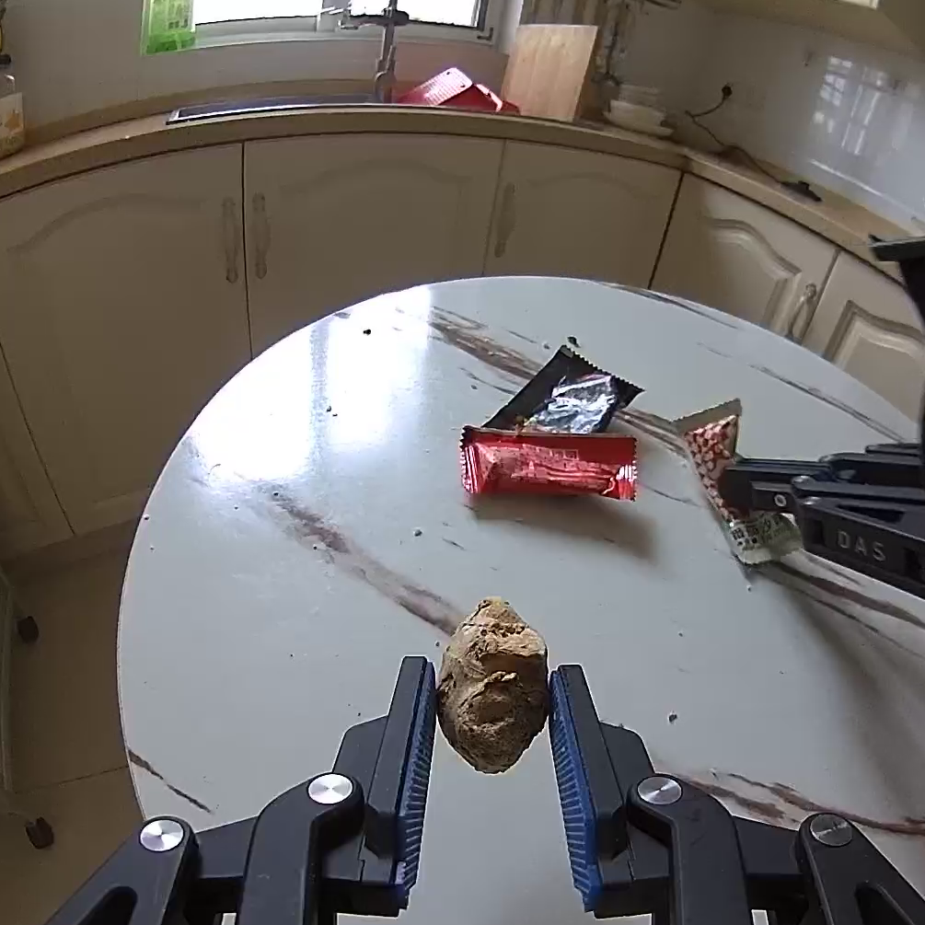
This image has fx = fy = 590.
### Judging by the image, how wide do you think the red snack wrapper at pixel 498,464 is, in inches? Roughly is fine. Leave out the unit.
1

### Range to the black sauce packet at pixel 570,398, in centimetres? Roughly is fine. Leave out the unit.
31

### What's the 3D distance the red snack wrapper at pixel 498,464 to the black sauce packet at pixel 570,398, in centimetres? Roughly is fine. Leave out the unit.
7

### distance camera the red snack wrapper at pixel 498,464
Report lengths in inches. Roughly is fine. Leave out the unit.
11

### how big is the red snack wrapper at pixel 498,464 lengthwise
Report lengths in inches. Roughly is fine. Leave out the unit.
3

